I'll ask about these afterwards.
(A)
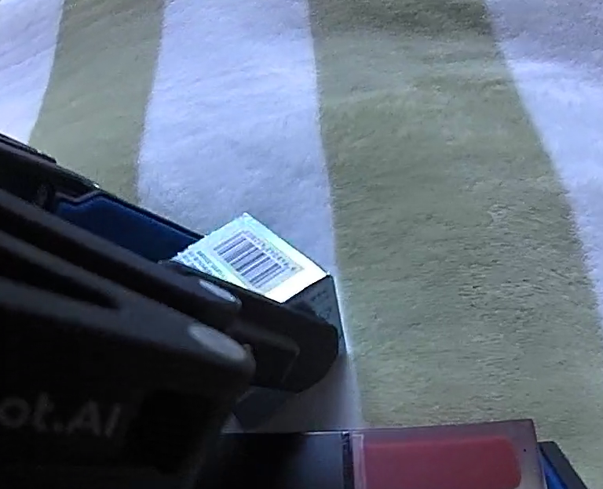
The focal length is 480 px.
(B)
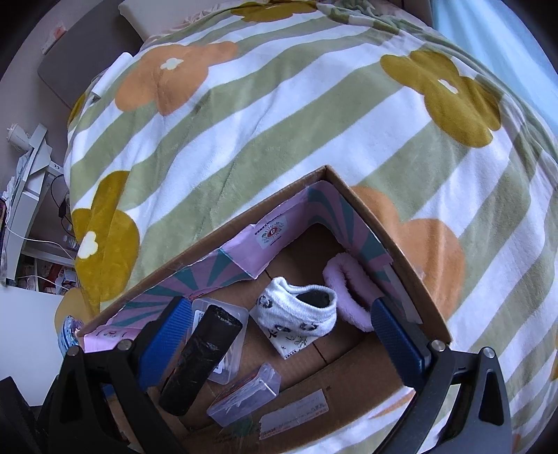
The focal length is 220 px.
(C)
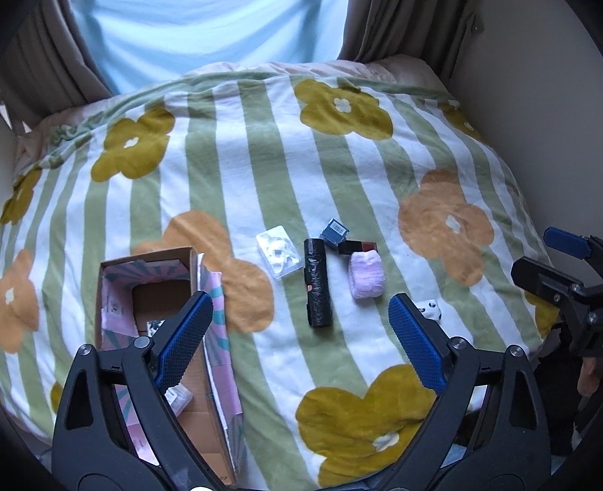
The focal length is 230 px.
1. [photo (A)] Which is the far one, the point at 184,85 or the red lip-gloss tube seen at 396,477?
point at 184,85
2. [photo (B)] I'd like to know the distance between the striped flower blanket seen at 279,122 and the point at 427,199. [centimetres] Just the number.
22.1
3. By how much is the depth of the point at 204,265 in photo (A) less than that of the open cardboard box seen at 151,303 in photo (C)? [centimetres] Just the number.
20.7
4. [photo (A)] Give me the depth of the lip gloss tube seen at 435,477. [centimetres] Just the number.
8.9
